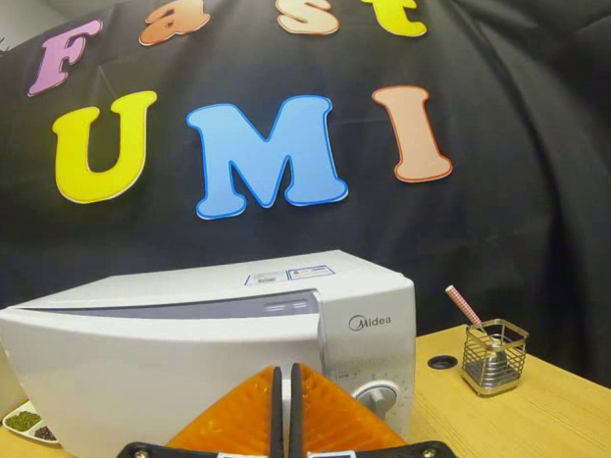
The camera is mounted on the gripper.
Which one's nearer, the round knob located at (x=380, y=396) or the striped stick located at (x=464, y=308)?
The round knob
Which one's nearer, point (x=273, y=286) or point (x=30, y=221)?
Point (x=273, y=286)
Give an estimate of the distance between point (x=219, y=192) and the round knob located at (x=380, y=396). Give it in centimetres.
Roughly 55.5 cm
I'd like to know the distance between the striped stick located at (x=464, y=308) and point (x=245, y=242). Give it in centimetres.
Roughly 44.3 cm
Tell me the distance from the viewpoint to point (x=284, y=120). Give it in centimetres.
Roughly 68.1 cm
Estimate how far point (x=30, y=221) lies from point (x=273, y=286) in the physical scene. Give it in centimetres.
Roughly 77.1 cm
